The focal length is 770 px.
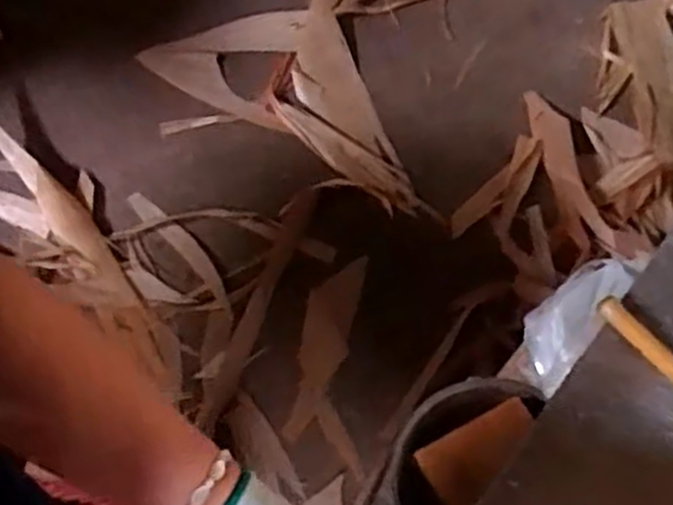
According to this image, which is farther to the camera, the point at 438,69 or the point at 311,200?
the point at 438,69

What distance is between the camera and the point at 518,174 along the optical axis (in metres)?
1.672

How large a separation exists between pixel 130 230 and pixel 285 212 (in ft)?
1.084

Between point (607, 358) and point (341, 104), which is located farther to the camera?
point (341, 104)

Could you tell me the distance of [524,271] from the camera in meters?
1.557

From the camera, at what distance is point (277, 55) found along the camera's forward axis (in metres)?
1.803

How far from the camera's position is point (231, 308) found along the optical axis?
1.512 meters

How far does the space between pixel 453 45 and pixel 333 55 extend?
319 mm

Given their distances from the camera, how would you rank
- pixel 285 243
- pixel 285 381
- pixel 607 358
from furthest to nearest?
pixel 285 243, pixel 285 381, pixel 607 358

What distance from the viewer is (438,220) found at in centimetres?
157.7

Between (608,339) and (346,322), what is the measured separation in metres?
0.917

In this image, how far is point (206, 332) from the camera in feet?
4.901

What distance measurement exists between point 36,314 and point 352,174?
1298 millimetres

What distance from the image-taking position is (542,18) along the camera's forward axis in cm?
189.4

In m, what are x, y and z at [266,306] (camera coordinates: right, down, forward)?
(-0.138, 0.105, 1.511)

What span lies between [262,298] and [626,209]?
2.500ft

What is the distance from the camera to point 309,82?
1.788 m

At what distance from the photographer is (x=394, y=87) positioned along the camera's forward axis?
6.095 feet

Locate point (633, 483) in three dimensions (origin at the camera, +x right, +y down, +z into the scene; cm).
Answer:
(22.1, 17.2, 58.0)

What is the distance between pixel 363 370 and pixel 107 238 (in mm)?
618

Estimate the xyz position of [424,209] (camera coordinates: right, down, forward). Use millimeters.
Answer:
(182, -88, 1599)

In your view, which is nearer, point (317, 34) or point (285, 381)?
point (285, 381)

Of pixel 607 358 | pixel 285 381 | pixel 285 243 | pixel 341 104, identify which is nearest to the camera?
pixel 607 358
